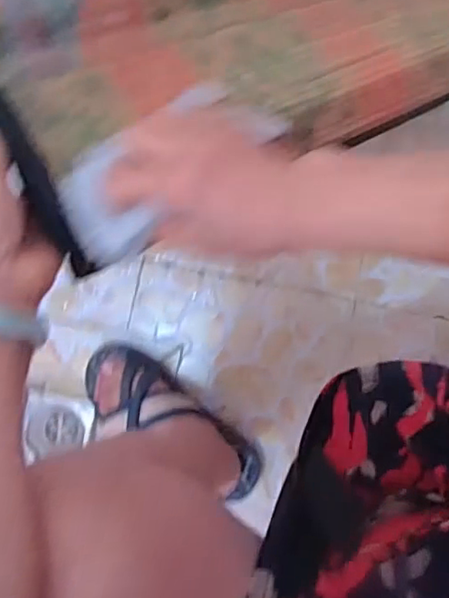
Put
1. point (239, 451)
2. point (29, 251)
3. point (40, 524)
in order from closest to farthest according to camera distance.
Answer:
point (40, 524), point (29, 251), point (239, 451)

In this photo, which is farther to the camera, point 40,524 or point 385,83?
point 385,83

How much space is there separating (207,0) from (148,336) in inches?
17.61

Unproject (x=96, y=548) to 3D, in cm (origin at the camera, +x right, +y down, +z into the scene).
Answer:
(-6.3, 12.6, 32.3)

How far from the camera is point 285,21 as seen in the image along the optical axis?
458 mm

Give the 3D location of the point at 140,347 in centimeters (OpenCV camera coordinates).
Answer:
(-10.7, 5.8, 76.9)

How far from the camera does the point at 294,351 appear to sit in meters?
0.755

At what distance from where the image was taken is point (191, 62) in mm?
423

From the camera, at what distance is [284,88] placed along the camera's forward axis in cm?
42.2

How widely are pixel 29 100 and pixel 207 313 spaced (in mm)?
426

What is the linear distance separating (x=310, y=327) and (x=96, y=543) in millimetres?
473

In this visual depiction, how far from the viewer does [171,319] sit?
30.22 inches

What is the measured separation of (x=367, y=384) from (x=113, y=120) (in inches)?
14.12

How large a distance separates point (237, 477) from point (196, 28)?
0.543 meters

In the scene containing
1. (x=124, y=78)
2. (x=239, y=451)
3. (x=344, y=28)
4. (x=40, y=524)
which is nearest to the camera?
(x=40, y=524)

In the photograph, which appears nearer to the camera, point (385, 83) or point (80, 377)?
point (385, 83)

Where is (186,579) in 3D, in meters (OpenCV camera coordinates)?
(-0.019, 0.157, 0.352)

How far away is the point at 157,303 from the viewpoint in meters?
0.768

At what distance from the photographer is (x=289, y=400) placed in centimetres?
75.7

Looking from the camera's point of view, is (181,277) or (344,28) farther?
(181,277)

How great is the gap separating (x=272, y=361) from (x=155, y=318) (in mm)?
167

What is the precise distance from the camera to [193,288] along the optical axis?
30.00 inches

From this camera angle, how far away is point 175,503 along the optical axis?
14.24 inches
